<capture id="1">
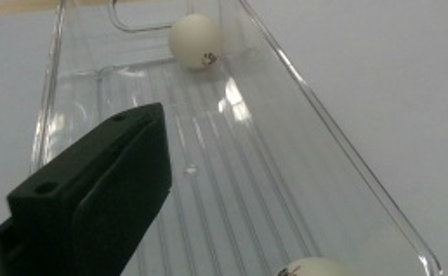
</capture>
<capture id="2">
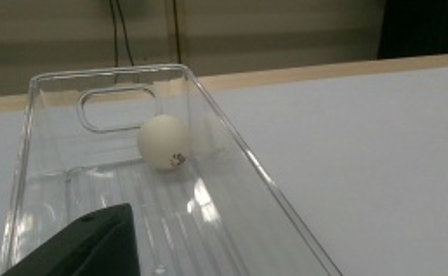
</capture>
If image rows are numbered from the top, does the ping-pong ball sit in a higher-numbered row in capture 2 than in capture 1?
Yes

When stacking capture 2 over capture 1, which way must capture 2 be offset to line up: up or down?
Up

